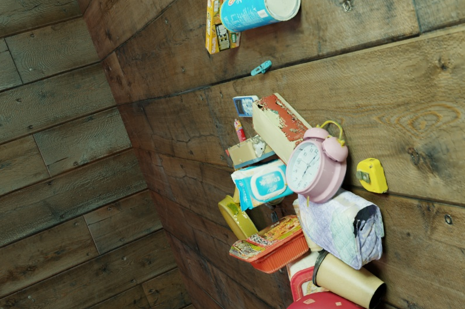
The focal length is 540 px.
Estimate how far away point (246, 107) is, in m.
1.272
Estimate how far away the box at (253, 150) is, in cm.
126.8
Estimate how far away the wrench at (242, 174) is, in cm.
144.7
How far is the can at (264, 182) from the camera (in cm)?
134.3
